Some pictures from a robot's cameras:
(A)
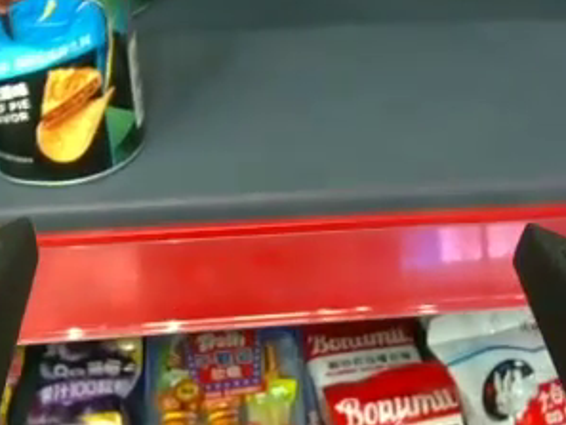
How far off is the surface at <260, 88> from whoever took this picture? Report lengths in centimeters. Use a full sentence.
The camera sees the surface at <260, 88> at a depth of 28.6 cm.
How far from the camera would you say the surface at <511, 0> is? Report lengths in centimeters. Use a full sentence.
The range from the camera to the surface at <511, 0> is 37.1 cm.
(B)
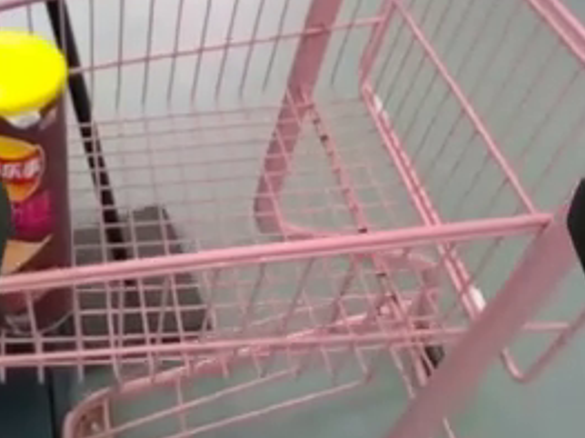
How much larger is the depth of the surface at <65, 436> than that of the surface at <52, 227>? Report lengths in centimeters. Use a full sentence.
From the viewpoint, the surface at <65, 436> is farther than the surface at <52, 227> by approximately 50.8 cm.
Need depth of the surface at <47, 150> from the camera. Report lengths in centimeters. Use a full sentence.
The surface at <47, 150> lies at roughly 39.3 cm from the camera.
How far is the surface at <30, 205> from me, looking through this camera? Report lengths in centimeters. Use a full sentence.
Seen from the camera, the surface at <30, 205> lies at a depth of 41.1 cm.
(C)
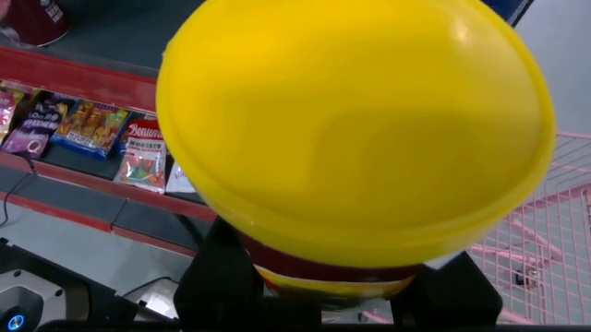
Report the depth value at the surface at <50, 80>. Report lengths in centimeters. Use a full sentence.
The camera sees the surface at <50, 80> at a depth of 31.9 cm.
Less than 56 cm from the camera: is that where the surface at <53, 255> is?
Nope
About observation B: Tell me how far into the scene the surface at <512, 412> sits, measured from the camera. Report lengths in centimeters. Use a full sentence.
Along the camera's viewing axis, the surface at <512, 412> is 111.4 cm out.
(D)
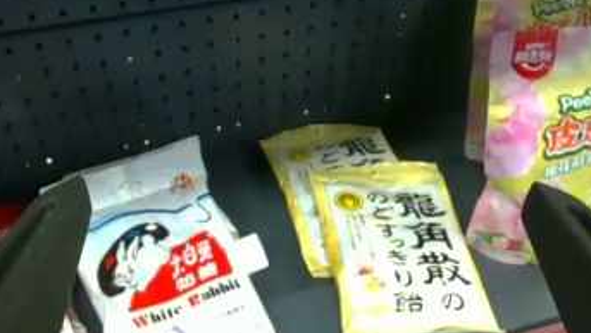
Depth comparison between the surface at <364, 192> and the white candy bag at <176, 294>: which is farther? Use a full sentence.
Seen from the camera, of the surface at <364, 192> and the white candy bag at <176, 294> the further one is the surface at <364, 192>.
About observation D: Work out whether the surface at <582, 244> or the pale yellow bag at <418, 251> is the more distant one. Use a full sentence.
When the surface at <582, 244> and the pale yellow bag at <418, 251> are compared by camera distance, the farther is the pale yellow bag at <418, 251>.
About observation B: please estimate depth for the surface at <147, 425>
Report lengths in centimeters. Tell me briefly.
The depth at the surface at <147, 425> is 104.8 cm.
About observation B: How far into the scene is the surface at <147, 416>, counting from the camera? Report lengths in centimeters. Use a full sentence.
Seen from the camera, the surface at <147, 416> lies at a depth of 105.8 cm.
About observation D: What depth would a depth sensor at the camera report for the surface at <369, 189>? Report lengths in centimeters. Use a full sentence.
The surface at <369, 189> appears at a camera distance of 53.5 cm.
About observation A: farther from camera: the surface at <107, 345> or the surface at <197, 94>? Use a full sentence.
Depth comparison of the surface at <107, 345> and the surface at <197, 94>: the farther is the surface at <107, 345>.
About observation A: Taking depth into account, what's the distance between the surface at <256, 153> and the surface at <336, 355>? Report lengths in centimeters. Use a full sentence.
The surface at <256, 153> and the surface at <336, 355> are 43.7 cm apart.
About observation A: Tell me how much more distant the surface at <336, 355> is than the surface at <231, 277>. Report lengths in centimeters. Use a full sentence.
The depth gap between the surface at <231, 277> and the farther surface at <336, 355> is 42.2 cm.
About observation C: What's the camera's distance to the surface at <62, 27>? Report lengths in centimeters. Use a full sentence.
From the look of it, the surface at <62, 27> is 31.8 cm from the camera.
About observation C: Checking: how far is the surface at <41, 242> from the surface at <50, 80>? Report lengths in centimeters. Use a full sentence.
The surface at <41, 242> and the surface at <50, 80> sit about 109.6 cm from each other.
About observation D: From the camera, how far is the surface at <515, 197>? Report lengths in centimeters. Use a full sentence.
The z-distance from the camera to the surface at <515, 197> is 46.7 cm.
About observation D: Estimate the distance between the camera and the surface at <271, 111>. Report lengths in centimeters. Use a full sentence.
The image puts the surface at <271, 111> at a depth of 59.1 cm.
